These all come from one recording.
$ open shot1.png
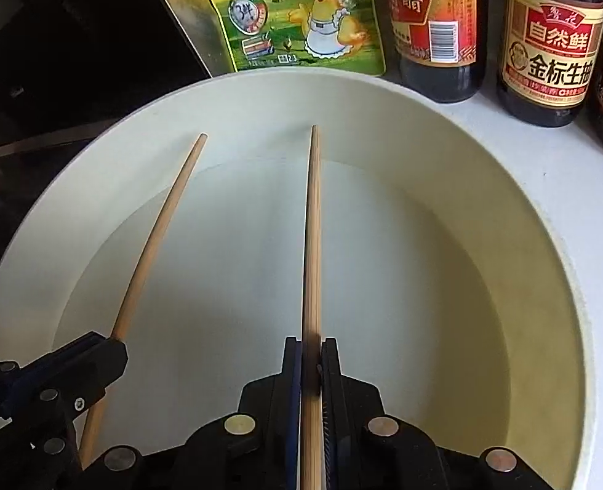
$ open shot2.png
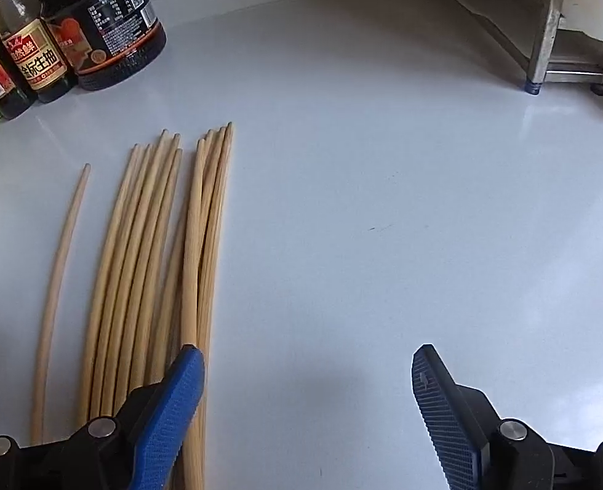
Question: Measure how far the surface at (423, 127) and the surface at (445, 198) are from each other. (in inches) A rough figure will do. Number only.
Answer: 2

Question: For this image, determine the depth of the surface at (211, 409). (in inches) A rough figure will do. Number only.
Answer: 6

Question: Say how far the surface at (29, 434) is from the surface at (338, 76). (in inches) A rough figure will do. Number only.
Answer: 12

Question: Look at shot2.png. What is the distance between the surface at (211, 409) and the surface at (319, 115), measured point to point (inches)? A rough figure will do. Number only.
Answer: 7

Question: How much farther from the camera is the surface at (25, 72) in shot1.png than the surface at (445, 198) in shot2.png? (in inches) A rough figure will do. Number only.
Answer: 4

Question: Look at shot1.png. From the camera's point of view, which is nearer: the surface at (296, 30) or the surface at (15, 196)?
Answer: surface at (296, 30)

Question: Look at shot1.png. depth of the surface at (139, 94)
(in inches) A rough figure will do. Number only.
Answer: 12

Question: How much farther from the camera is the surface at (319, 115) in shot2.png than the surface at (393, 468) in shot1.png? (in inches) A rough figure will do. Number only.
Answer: 7

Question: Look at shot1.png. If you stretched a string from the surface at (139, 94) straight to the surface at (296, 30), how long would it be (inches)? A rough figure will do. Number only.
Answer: 6

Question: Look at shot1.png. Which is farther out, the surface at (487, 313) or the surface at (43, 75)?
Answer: surface at (43, 75)

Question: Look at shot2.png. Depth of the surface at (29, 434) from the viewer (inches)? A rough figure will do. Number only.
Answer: 6

